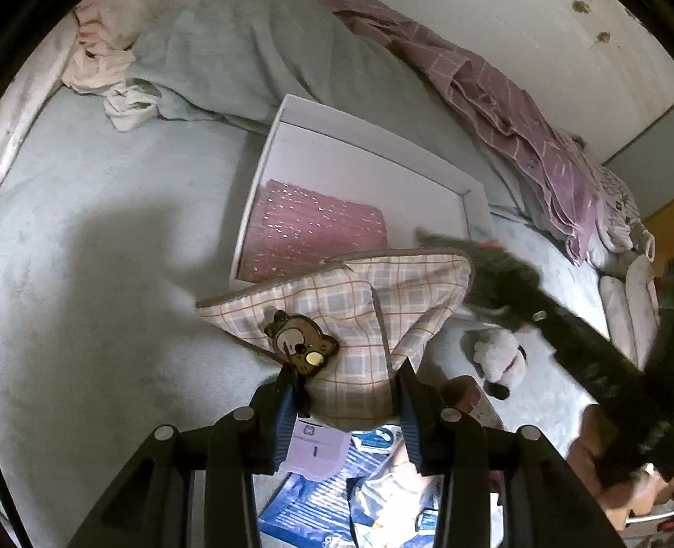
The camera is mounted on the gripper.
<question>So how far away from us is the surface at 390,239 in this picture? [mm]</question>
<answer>266 millimeters</answer>
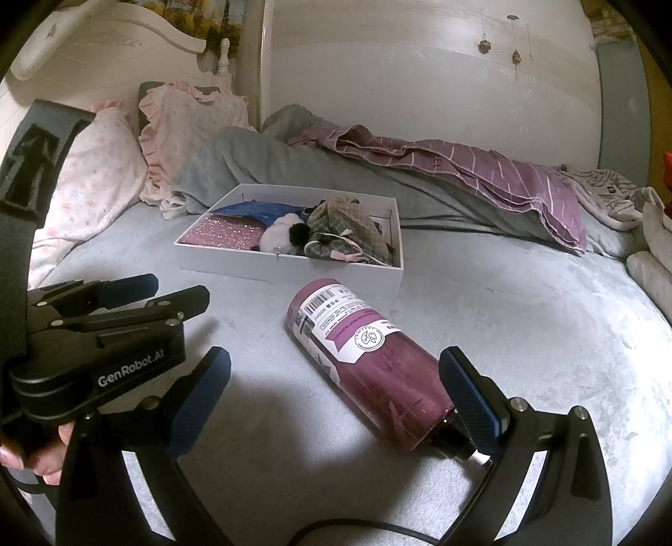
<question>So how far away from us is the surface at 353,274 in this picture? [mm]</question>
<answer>250 millimeters</answer>
